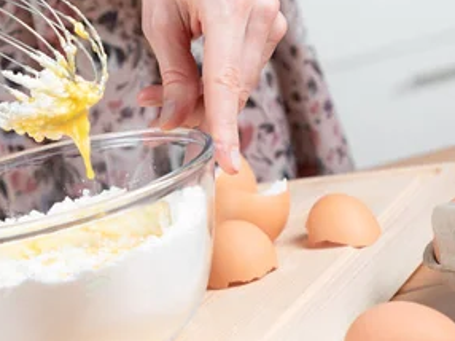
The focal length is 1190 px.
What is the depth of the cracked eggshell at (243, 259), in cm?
84.5
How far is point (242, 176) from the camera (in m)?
0.951
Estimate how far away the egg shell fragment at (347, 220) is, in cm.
89.0
